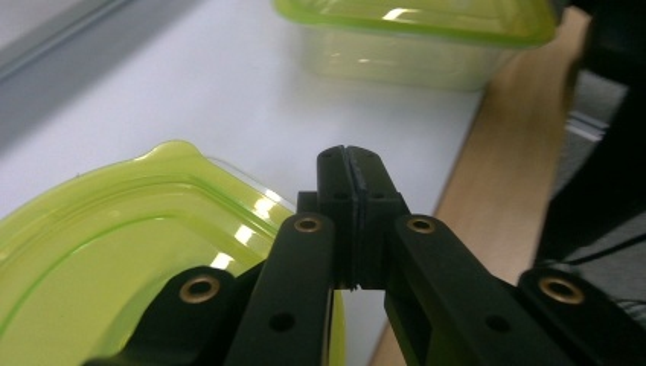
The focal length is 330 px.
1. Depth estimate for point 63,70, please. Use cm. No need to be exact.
roughly 20 cm
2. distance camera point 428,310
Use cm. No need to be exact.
roughly 6 cm
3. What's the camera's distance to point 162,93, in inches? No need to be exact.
roughly 8 in
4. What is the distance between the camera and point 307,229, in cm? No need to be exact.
roughly 8 cm
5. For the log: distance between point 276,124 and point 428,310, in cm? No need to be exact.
roughly 16 cm
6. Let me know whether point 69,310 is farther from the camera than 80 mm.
yes
